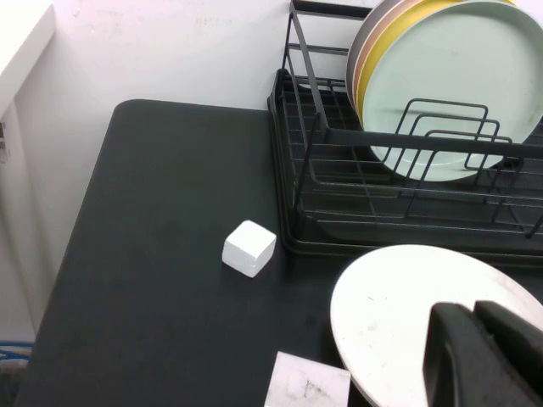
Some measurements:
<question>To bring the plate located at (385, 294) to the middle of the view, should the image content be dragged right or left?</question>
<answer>left</answer>
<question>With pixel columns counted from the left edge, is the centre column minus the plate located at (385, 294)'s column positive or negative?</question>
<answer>negative</answer>
